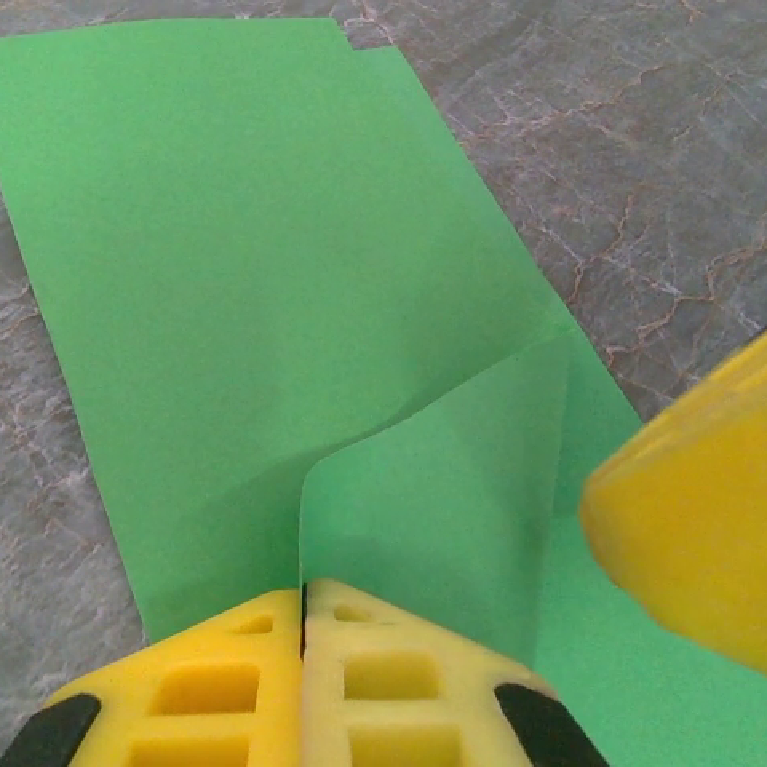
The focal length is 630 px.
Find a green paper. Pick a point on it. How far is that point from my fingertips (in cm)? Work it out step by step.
Where the fingertips would meet: pixel (315, 617), depth ≈ 9.4 cm
Green paper: pixel (427, 515), depth ≈ 10.5 cm
Forward = object depth - fingertip depth = 10.5 - 9.4 = 1.1 cm
Right of the fingertips ≈ 1.9 cm
Down from the fingertips ≈ -1.3 cm
Total distance = √(forward² + right² + down²) = √(1.1² + 1.9² + (-1.3)²) = 2.6 cm
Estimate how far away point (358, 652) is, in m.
0.071
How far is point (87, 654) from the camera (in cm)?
9.0
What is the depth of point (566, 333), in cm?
13.0
